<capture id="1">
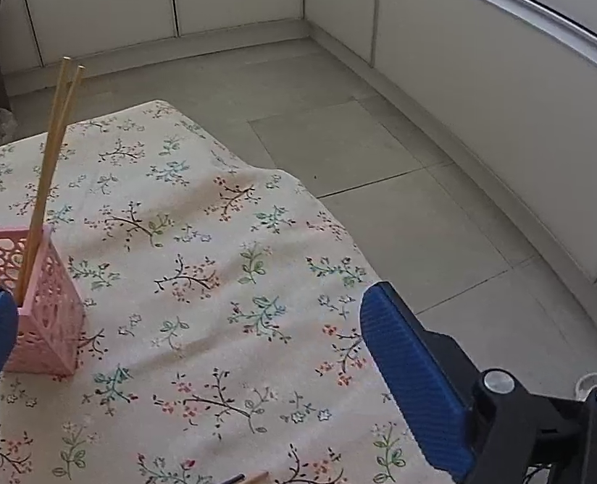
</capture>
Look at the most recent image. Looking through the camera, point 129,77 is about 115 cm away.
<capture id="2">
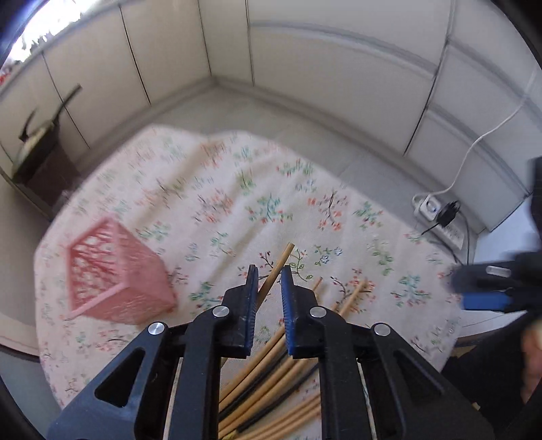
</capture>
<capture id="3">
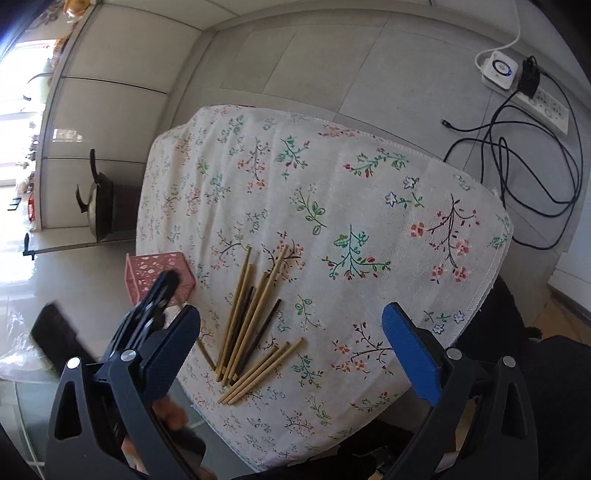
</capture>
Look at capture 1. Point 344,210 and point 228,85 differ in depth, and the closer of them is point 344,210.
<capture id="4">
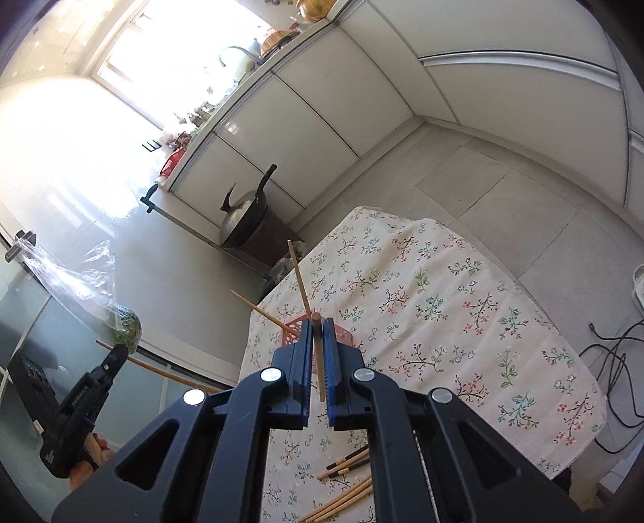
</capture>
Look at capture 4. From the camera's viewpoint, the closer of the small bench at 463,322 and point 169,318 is the small bench at 463,322.
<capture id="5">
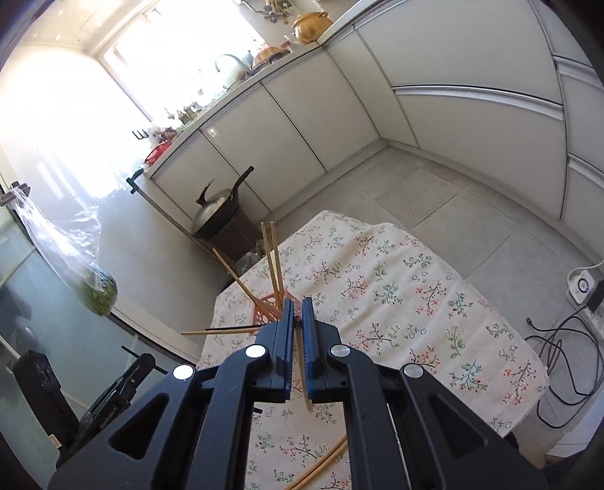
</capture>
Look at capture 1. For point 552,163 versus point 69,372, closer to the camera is point 69,372.
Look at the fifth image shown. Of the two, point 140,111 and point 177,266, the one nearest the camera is point 177,266.
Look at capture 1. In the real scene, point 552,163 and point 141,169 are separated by 62 cm, point to point.
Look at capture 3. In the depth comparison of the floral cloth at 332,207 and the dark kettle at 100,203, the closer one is the floral cloth.
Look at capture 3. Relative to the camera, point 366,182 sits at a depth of 16 cm.
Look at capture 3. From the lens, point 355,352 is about 18 cm away.
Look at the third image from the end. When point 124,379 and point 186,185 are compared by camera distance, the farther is point 186,185.
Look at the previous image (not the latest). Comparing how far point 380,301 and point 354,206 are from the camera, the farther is point 354,206.
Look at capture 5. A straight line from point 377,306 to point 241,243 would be 88 cm long.
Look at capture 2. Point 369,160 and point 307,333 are 74 cm apart.
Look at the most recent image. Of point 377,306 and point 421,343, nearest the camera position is point 421,343.
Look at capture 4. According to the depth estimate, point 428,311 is 34 cm from the camera.
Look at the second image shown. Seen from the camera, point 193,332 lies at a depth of 6 cm.
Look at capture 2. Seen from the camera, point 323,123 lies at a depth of 78 cm.
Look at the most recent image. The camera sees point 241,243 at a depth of 113 cm.
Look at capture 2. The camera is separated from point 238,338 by 7 cm.
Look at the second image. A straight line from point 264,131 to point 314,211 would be 63 cm long.
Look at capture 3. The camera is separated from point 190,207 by 33 cm.
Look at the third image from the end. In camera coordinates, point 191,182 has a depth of 33 cm.
